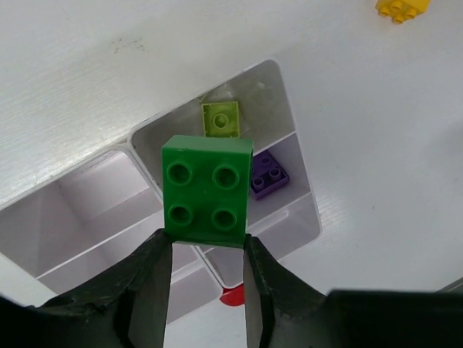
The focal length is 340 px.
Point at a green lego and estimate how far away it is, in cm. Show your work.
Pixel: (207, 170)
Opposite edges: (199, 243), (208, 137)
Size in pixels = sqrt((208 - 199)^2 + (243 - 137)^2) = 106 px
Physical size: about 4.1 cm
Depth = focal length * physical size / size in pixels = 340 * 4.1 / 106 = 13.2 cm
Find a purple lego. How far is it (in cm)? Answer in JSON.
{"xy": [270, 177], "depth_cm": 28.6}
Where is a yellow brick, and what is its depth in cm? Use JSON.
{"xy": [404, 5], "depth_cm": 29.6}
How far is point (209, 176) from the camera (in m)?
0.121
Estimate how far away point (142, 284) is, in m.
0.090
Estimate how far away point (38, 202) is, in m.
0.259
